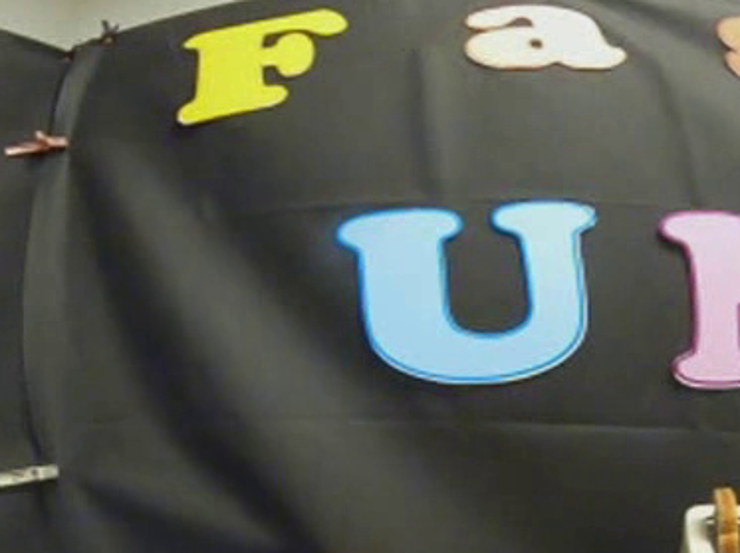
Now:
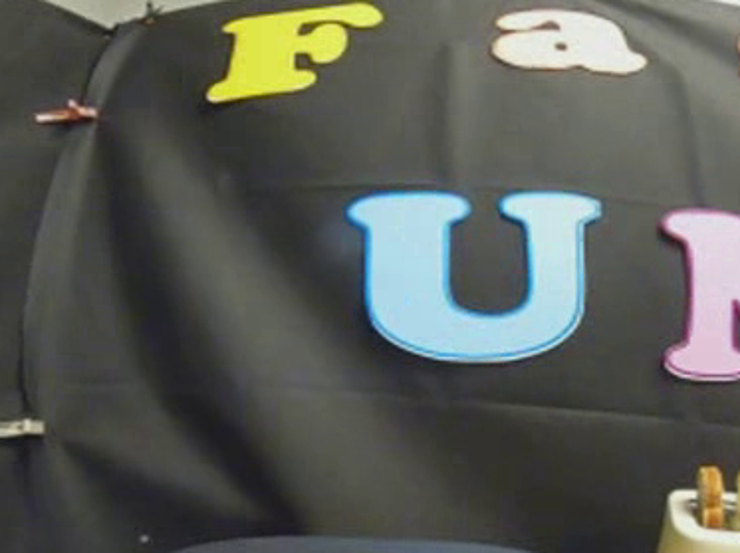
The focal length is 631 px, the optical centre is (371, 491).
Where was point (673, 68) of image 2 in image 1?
[653, 60]
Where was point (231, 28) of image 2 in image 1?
[192, 44]
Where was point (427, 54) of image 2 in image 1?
[398, 60]
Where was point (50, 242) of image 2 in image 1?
[39, 284]
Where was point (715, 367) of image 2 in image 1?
[725, 374]
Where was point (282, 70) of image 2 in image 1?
[252, 86]
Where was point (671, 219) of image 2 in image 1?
[669, 221]
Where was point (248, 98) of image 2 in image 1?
[221, 118]
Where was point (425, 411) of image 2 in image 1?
[436, 435]
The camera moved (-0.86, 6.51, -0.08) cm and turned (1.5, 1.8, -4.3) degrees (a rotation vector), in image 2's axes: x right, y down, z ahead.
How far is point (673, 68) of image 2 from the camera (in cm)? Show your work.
Match in image 1: (653, 60)
Lens distortion: too large to triangulate
Estimated depth ≈ 65.4 cm
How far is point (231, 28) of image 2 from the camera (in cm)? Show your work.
Match in image 1: (192, 44)
Lens distortion: too large to triangulate
Estimated depth ≈ 75.5 cm
